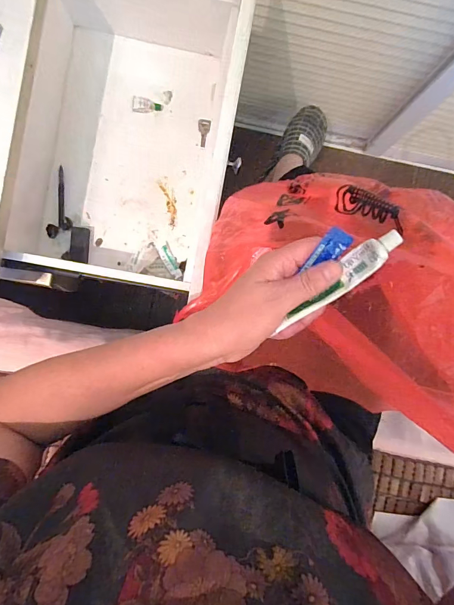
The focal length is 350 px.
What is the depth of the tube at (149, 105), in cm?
63.9
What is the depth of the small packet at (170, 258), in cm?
65.2
